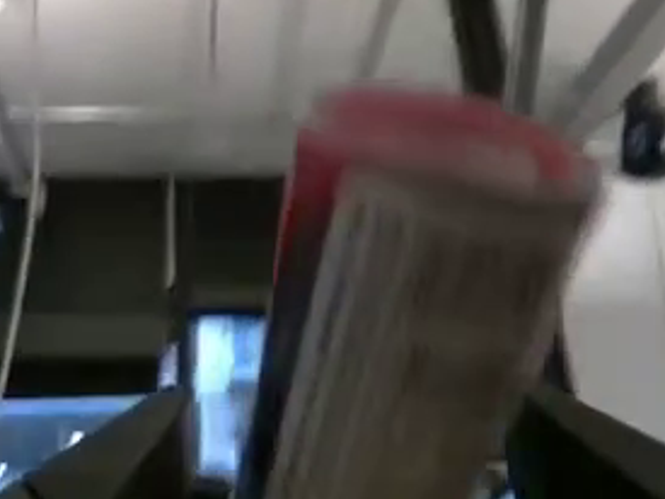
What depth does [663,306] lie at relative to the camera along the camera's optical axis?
319.6 centimetres

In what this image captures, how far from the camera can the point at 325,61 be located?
9.353 feet

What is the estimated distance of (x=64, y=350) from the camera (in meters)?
3.079

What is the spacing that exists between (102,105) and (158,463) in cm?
302.8

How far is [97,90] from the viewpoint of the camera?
9.379 feet

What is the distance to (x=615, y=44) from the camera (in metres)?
2.941

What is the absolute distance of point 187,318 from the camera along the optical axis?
325.4 cm

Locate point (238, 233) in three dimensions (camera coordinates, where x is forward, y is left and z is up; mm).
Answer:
(3463, 424, 66)

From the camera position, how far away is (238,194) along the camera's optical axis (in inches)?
139.47

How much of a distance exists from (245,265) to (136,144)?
2.262ft

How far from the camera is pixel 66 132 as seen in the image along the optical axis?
306.7cm

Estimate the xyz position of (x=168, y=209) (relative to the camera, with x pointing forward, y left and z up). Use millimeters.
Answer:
(3460, 737, 174)

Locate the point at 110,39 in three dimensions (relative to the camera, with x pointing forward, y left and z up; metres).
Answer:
(2.638, 0.756, 0.704)

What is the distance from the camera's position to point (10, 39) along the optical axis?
2595 millimetres

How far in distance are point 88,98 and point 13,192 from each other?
0.716 metres
